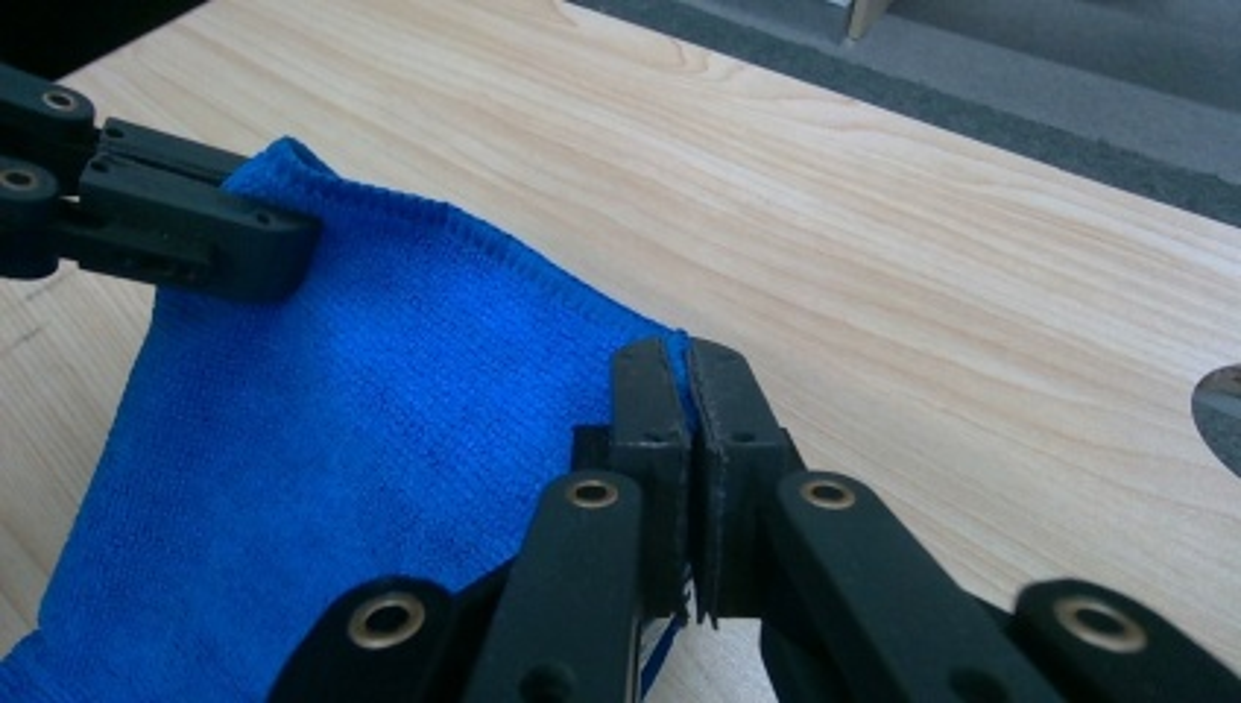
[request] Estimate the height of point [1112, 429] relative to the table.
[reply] It's 0.0 inches up.
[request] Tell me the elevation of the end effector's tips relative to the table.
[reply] The tips are 3.5 inches up.
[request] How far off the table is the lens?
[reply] The camera is at 7.3 inches.
